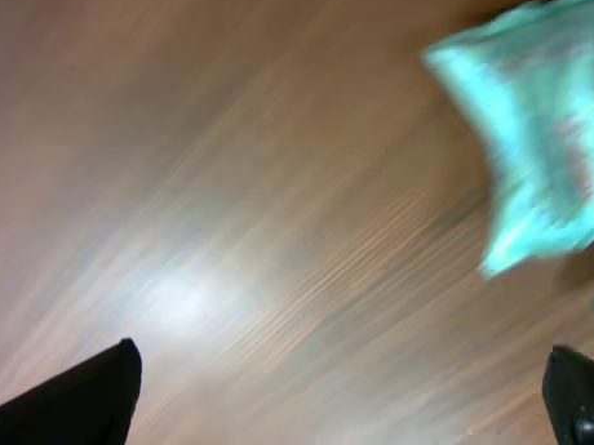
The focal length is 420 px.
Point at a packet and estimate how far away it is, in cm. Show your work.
Position in the image: (519, 69)
Endpoints: (515, 9), (580, 248)
Span in pixels = √((580 - 515)² + (248 - 9)²) = 248 px
True span ≈ 12.1 cm
Distance = focal length · true span / span in pixels = 420 · 12.1 / 248 = 20.5 cm
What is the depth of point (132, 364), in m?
0.092
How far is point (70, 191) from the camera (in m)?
0.298
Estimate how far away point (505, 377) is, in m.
0.269
